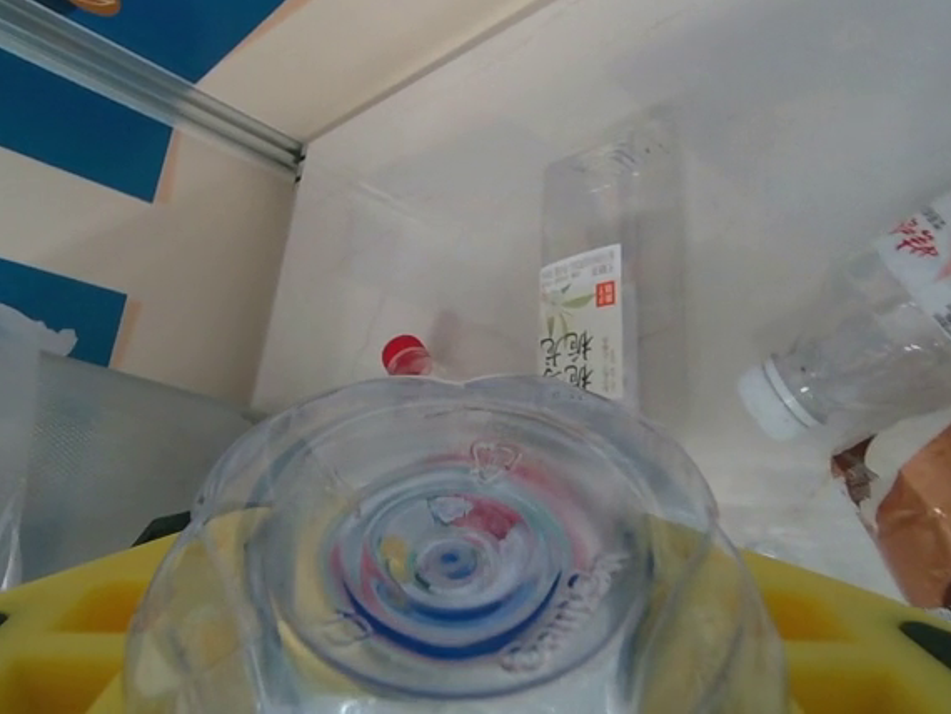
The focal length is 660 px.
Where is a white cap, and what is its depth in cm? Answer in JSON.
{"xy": [768, 397], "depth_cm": 25.8}
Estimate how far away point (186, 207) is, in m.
0.758
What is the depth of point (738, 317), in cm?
32.6
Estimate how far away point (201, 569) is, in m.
0.072
